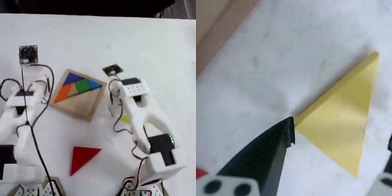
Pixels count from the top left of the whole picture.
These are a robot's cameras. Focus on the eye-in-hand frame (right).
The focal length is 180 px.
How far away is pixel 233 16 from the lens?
10.3 cm

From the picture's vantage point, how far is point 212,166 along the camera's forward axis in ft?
0.53

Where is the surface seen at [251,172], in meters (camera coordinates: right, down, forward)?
(-0.019, 0.033, 0.085)

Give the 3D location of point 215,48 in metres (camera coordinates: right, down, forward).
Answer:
(-0.047, -0.029, 0.113)

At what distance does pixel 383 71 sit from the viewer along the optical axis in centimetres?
10.9

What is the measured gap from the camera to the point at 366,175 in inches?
5.88

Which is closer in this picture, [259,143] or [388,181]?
[388,181]

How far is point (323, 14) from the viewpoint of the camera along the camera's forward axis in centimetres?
9.9

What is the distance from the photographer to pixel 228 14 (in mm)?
103

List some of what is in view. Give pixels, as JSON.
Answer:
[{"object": "yellow triangle", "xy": [343, 118]}]

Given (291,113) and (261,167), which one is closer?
(261,167)

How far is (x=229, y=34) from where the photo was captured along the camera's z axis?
0.11 meters

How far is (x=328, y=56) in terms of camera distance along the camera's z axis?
4.29 inches

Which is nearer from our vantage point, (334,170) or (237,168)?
(237,168)

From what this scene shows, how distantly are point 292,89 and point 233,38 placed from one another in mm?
47

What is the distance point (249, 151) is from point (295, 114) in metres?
0.04

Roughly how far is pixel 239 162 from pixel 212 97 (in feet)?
0.20

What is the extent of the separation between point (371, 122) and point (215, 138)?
0.386 feet
